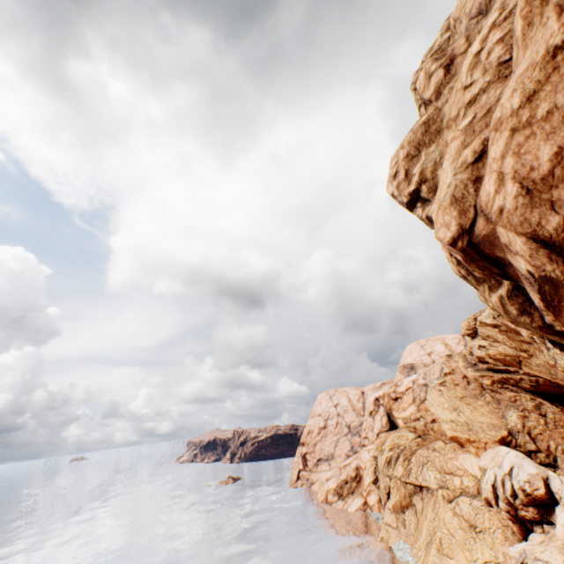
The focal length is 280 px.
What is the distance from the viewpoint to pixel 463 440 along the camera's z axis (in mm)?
48344

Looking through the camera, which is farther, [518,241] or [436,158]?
[436,158]

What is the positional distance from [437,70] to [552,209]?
7196mm

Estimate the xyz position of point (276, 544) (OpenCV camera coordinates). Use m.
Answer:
(-1.05, 47.97, 51.59)

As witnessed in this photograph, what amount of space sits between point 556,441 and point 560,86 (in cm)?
4952

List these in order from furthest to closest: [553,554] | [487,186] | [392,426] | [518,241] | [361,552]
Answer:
[392,426] → [361,552] → [553,554] → [487,186] → [518,241]

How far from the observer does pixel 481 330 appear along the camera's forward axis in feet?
131

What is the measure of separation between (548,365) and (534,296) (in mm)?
39181

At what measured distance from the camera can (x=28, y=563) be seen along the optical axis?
5591 cm

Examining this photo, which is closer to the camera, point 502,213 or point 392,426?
point 502,213

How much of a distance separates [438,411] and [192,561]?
5156 centimetres

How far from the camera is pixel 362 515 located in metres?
59.7

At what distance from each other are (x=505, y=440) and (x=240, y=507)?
2609 inches

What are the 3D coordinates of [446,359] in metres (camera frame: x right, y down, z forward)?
(30.38, 14.42, 52.12)

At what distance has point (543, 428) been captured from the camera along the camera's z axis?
36.2 meters

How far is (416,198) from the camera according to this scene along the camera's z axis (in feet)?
30.4

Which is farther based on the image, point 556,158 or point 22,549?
point 22,549

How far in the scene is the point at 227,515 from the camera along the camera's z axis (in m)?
69.4

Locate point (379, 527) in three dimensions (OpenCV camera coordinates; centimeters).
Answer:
(1846, 4653, 5347)

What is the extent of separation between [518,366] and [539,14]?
148 ft

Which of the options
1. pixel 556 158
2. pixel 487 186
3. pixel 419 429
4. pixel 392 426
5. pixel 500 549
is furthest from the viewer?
pixel 392 426

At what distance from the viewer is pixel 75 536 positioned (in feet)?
223

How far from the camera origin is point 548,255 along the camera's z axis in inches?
167
